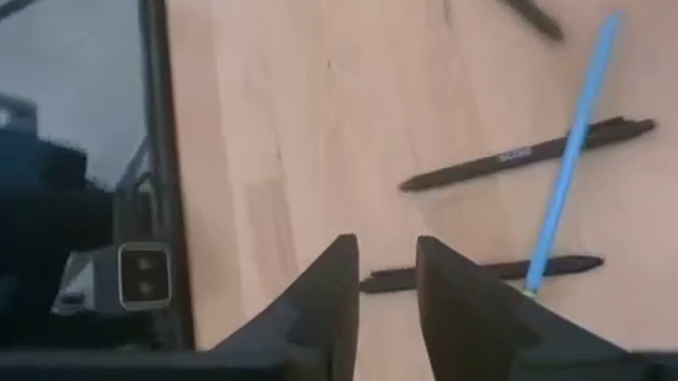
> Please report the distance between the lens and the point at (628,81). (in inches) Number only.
9.9
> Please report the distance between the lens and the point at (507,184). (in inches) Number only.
10.6
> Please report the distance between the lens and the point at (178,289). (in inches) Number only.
13.5
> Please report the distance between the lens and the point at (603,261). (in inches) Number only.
9.6
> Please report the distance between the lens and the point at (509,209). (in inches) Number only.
10.5
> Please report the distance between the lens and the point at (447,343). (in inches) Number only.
3.2
